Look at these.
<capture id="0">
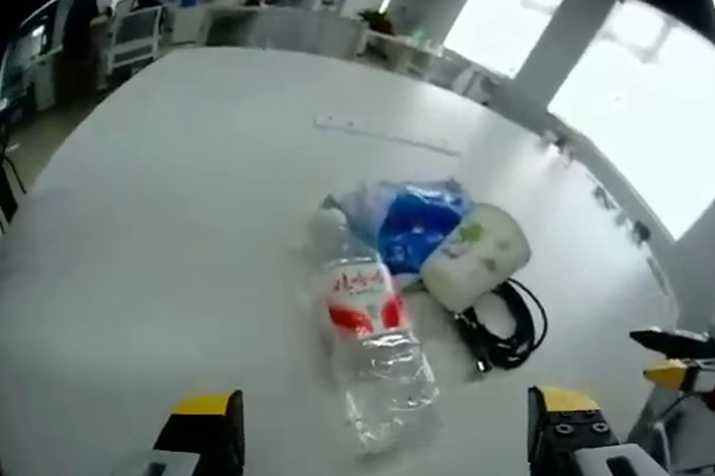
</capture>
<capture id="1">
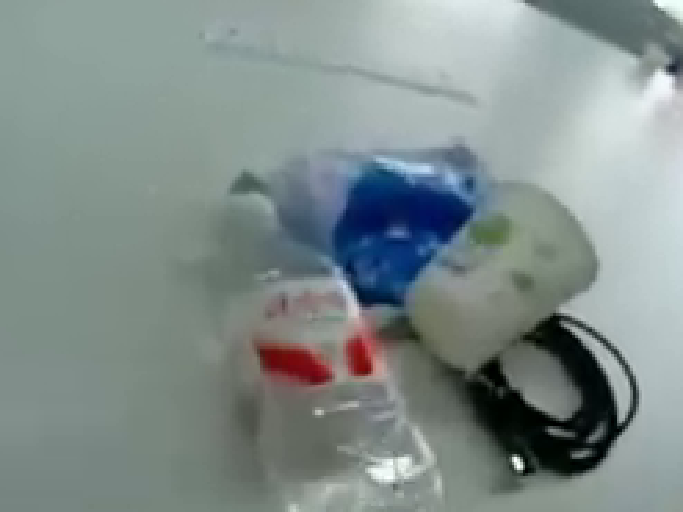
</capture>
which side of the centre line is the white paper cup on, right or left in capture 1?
right
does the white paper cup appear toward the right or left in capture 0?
right
